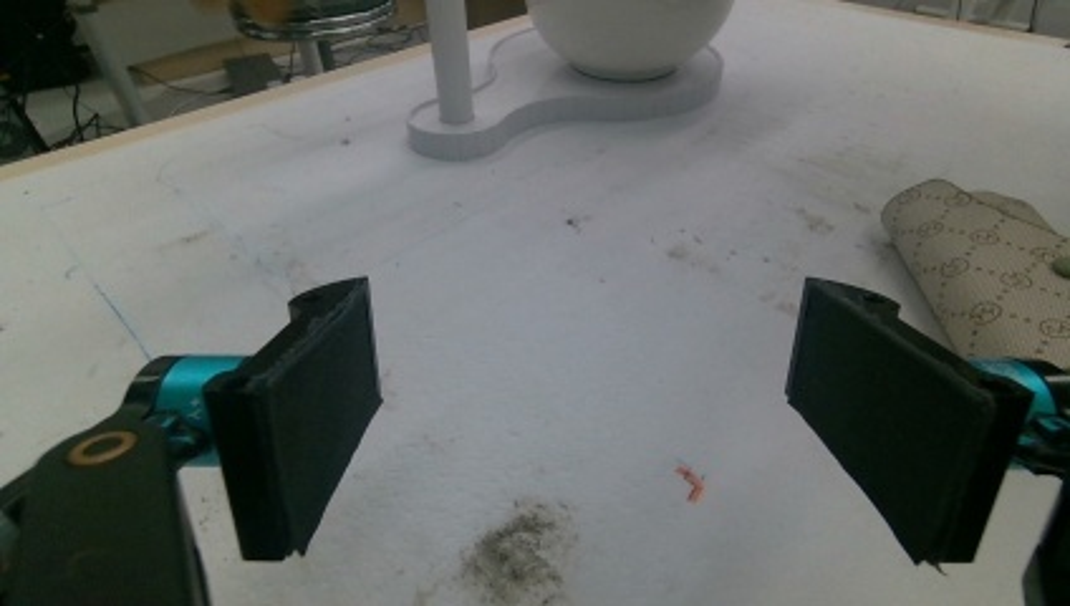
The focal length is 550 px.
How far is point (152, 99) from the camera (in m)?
1.98
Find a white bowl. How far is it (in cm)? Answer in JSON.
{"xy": [622, 39], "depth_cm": 32.3}
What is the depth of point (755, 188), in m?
0.29
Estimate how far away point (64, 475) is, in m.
0.06
